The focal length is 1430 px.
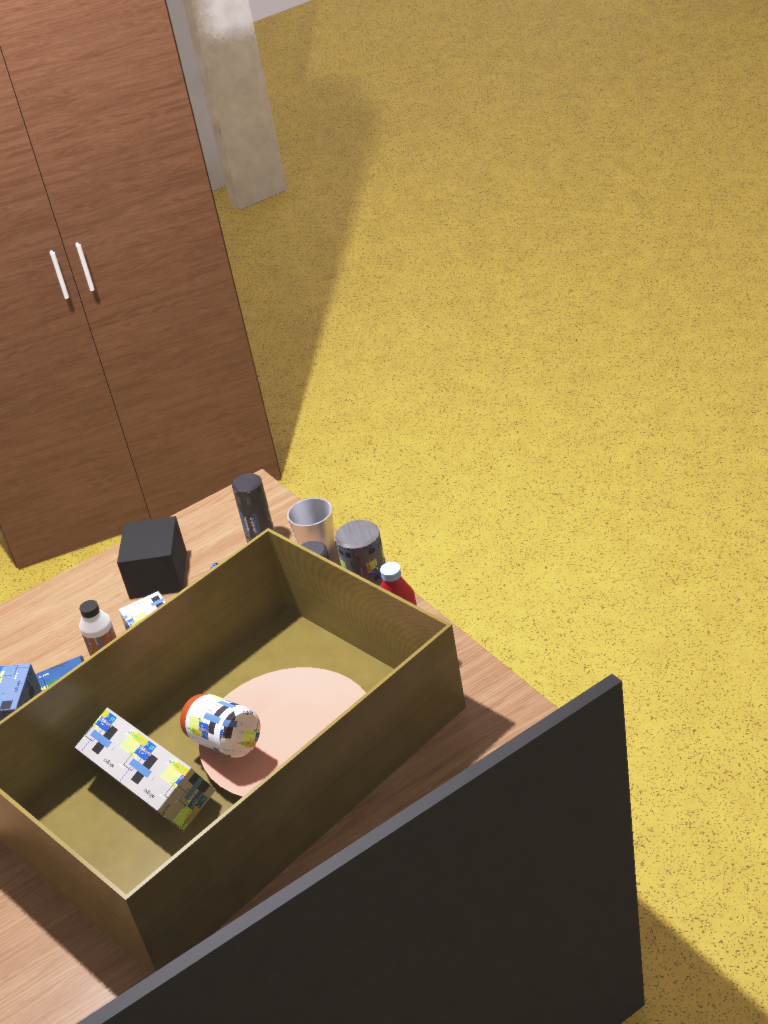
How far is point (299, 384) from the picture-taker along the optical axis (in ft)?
13.531

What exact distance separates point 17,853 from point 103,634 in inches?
15.60

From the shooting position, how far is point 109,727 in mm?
2094

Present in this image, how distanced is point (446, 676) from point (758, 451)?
5.695 feet

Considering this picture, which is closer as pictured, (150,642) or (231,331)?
(150,642)

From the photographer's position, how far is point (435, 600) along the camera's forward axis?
10.785 ft

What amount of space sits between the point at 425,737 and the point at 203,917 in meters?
0.426

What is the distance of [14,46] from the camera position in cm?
294.0

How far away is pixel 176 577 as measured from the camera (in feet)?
8.023

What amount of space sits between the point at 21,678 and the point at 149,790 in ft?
0.882

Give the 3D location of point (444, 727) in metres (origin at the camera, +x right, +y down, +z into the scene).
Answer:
(0.090, 0.320, 2.119)

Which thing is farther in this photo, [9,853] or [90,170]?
[90,170]

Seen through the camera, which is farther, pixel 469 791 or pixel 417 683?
pixel 417 683

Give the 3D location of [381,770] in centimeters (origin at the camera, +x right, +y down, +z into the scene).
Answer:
(-0.4, 37.0, 204.0)

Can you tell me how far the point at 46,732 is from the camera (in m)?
2.089

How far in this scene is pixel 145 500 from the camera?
364.3 cm

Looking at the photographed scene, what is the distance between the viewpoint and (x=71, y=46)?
298.0cm
